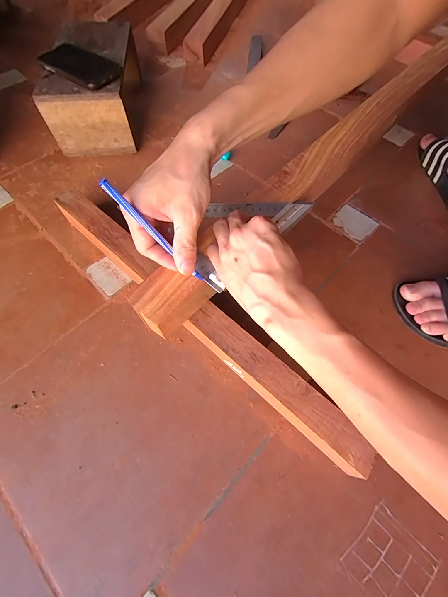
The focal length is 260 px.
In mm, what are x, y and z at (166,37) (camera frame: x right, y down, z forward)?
(-158, -712, 718)

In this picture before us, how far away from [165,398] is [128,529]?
0.139m

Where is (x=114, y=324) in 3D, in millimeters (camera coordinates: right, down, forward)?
(-165, 39, 398)

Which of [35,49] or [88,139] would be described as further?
[35,49]

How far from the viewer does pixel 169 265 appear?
278 millimetres

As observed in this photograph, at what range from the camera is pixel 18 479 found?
307 mm

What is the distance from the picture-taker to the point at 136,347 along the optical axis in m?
0.382

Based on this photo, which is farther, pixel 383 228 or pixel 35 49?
pixel 35 49

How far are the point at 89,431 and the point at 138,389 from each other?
0.075 meters

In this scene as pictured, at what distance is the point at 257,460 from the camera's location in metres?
0.323

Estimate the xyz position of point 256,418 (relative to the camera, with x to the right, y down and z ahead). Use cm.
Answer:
(4.2, 15.6, 34.1)

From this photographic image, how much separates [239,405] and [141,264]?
24.1 cm

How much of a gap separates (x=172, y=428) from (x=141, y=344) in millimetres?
123

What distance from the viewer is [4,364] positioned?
36.9cm

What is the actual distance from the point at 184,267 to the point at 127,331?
0.179 metres

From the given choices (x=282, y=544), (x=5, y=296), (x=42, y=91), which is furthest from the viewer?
(x=42, y=91)

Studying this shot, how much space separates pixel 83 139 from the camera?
1.730 ft

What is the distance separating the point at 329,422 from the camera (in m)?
0.293

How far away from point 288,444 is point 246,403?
0.070 m

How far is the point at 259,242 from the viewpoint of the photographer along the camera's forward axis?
0.254 metres

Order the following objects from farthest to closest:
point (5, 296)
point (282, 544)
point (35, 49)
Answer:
point (35, 49) → point (5, 296) → point (282, 544)

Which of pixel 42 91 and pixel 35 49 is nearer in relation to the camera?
pixel 42 91

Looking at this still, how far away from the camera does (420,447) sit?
0.562ft
